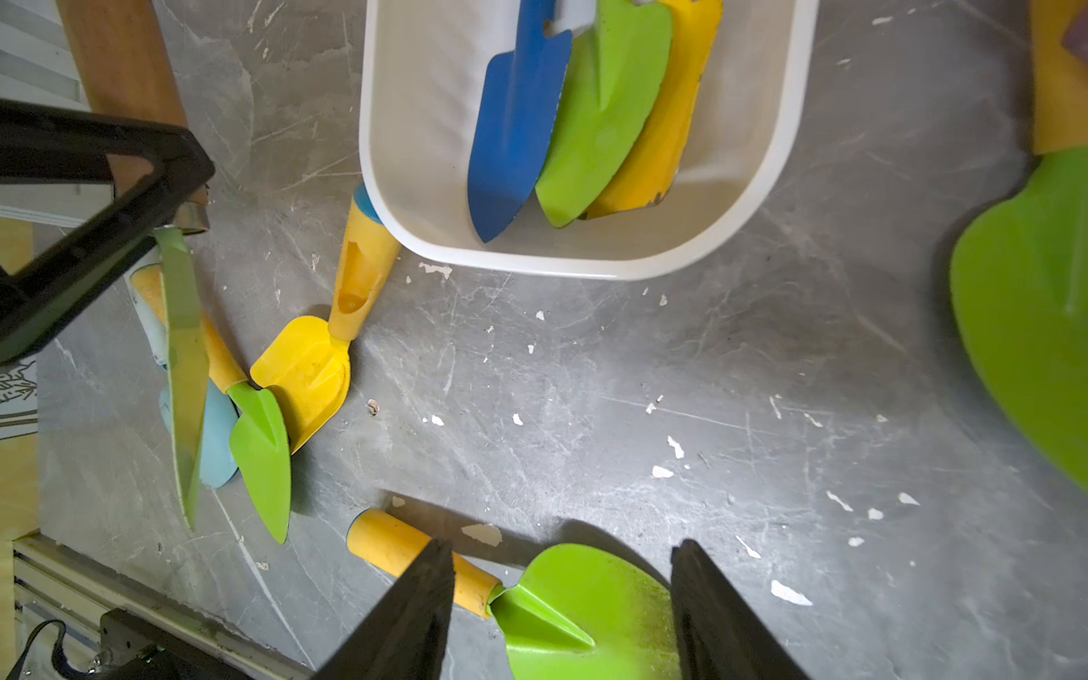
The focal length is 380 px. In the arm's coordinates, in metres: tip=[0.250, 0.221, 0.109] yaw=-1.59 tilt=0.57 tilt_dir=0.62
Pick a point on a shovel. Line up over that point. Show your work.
Shovel: at (583, 617)
Going straight down, the gripper lands at: (626, 446)
Error right in the picture: about -0.016 m
Error up in the picture: about -0.072 m
Picture right, in the arm's axes = (cos(yaw), sin(yaw)) = (cos(-1.59), sin(-1.59)) = (-0.019, -1.000)
Picture up, in the arm's axes = (-sin(yaw), cos(yaw)) = (1.000, -0.019)
Move = error right * picture right + error up * picture up = -0.016 * (-0.019, -1.000) + (-0.072) * (1.000, -0.019) = (-0.072, 0.017) m
Target = tip + move = (0.250, 0.221) + (-0.072, 0.017) = (0.178, 0.238) m
Length of the move = sqrt((-0.072)^2 + 0.017^2) = 0.074 m
Already lined up (within 0.02 m)? 0.074 >= 0.02, so no
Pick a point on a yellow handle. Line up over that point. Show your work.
Yellow handle: at (383, 539)
Going straight down, the gripper lands at: (626, 446)
Error right in the picture: about -0.134 m
Error up in the picture: about -0.058 m
Picture right, in the arm's axes = (cos(yaw), sin(yaw)) = (cos(-1.59), sin(-1.59)) = (-0.019, -1.000)
Picture up, in the arm's axes = (-sin(yaw), cos(yaw)) = (1.000, -0.019)
Move = error right * picture right + error up * picture up = -0.134 * (-0.019, -1.000) + (-0.058) * (1.000, -0.019) = (-0.055, 0.135) m
Target = tip + move = (0.250, 0.221) + (-0.055, 0.135) = (0.195, 0.356) m
Length of the move = sqrt((-0.055)^2 + 0.135^2) = 0.146 m
Already lined up (within 0.02 m)? 0.146 >= 0.02, so no
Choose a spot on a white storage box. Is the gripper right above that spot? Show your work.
White storage box: at (432, 41)
Going straight down, the gripper lands at: (626, 446)
Error right in the picture: about -0.086 m
Error up in the picture: about 0.183 m
Picture right, in the arm's axes = (cos(yaw), sin(yaw)) = (cos(-1.59), sin(-1.59)) = (-0.019, -1.000)
Picture up, in the arm's axes = (-sin(yaw), cos(yaw)) = (1.000, -0.019)
Move = error right * picture right + error up * picture up = -0.086 * (-0.019, -1.000) + 0.183 * (1.000, -0.019) = (0.185, 0.083) m
Target = tip + move = (0.250, 0.221) + (0.185, 0.083) = (0.435, 0.304) m
Length of the move = sqrt(0.185^2 + 0.083^2) = 0.203 m
Lined up (within 0.02 m)? 0.203 >= 0.02, so no
